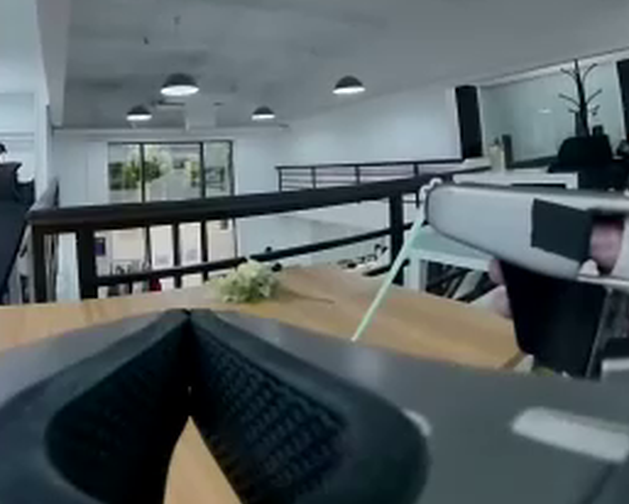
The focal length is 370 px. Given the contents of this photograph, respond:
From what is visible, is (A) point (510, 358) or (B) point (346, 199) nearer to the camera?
(A) point (510, 358)

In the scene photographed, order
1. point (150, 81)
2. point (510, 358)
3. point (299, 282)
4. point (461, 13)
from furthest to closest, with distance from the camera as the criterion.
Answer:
point (150, 81)
point (461, 13)
point (299, 282)
point (510, 358)

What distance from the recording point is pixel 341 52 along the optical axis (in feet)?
23.389

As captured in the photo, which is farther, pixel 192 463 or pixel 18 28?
pixel 18 28

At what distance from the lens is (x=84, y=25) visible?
415.9 cm

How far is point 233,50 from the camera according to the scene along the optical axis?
629.2 centimetres

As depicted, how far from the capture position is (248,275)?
1.071 metres

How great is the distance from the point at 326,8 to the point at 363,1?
0.604 metres

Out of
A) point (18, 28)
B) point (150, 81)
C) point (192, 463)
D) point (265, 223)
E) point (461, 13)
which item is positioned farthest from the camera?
point (265, 223)

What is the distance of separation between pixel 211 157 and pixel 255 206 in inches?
261.08

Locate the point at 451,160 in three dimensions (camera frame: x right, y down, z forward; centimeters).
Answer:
(255.9, -155.8, 683.4)

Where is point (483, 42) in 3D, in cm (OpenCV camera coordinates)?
(301.5, -321.3, 558.3)

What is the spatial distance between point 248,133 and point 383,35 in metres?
3.568

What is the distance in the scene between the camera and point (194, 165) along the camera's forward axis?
7.233m

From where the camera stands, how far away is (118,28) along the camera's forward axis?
4542 mm

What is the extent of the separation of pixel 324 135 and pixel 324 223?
2.213 m

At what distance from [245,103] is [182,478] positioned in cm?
821.4

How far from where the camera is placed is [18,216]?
1.129 m

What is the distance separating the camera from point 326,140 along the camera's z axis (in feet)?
26.424

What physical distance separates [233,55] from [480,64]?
4589mm

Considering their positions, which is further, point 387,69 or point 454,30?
point 387,69

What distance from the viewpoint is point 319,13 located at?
5339mm

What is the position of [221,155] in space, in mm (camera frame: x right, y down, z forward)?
(-1946, -2034, 7591)
